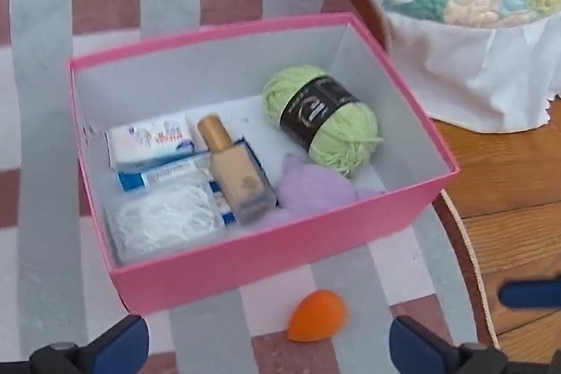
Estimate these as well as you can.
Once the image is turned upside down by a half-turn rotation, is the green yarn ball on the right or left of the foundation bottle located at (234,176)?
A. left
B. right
A
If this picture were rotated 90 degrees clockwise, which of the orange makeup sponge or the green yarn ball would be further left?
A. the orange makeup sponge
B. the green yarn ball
A
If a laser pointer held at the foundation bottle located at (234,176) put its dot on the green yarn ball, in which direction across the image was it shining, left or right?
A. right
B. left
A
